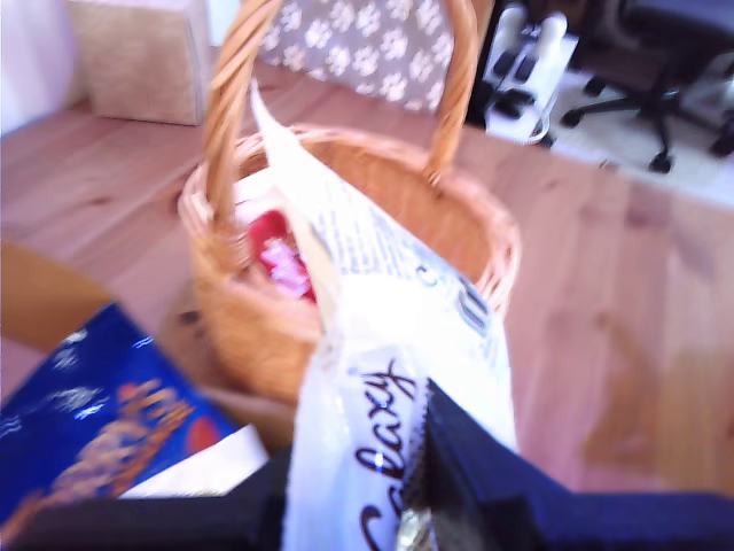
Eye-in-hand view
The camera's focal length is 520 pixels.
Question: What's the depth to the surface at (170, 158)?
Answer: around 530 millimeters

Question: What distance is the surface at (521, 474) from the camera at?
Answer: around 83 millimeters

Question: Which is farther from the spot the photo was taken from, the surface at (416, 341) or the surface at (138, 225)?
Answer: the surface at (138, 225)

Question: How far away from the viewer does the surface at (178, 196) sit?
Answer: around 489 millimeters

